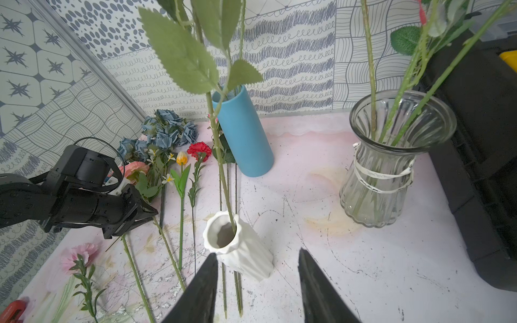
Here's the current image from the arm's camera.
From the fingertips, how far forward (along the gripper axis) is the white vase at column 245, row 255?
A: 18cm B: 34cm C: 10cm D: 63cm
C
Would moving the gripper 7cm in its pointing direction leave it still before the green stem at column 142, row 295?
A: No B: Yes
B
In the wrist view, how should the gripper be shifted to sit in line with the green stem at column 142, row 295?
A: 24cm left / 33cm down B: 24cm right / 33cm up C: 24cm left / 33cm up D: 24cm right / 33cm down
A
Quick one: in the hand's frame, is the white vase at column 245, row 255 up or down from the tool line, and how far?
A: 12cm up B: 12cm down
B
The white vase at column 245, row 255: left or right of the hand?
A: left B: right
A
